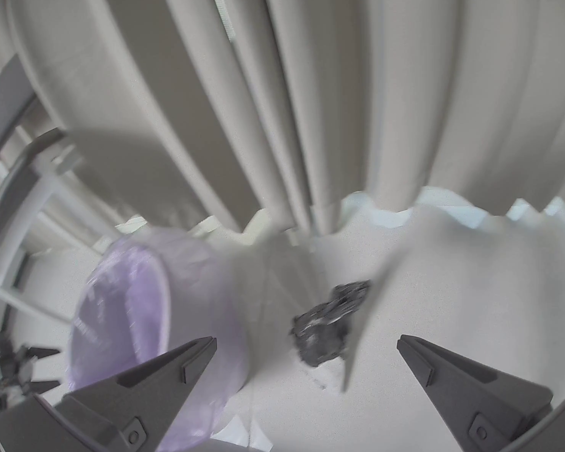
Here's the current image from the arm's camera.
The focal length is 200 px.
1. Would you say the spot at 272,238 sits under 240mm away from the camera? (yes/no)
No.
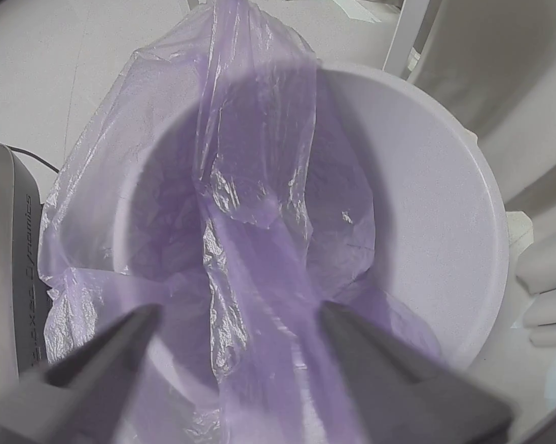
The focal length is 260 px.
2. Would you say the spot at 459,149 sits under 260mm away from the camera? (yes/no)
Yes.
